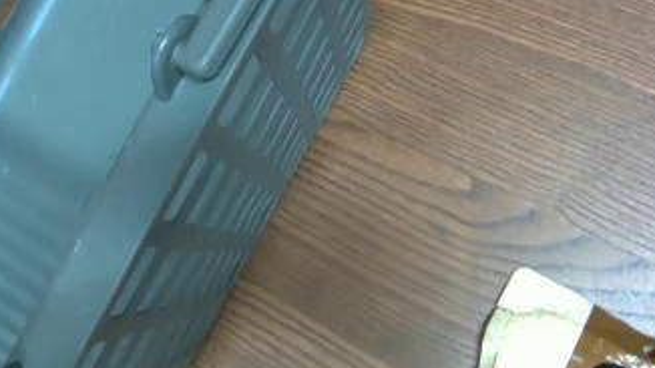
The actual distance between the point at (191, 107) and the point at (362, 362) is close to 0.283 meters.
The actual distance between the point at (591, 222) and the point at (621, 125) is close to 0.059 meters.
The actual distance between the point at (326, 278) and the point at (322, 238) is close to 0.025 meters.
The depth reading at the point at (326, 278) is 0.410 meters.
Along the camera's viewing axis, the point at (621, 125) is 0.399 meters out.
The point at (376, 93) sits 0.422 meters from the camera.
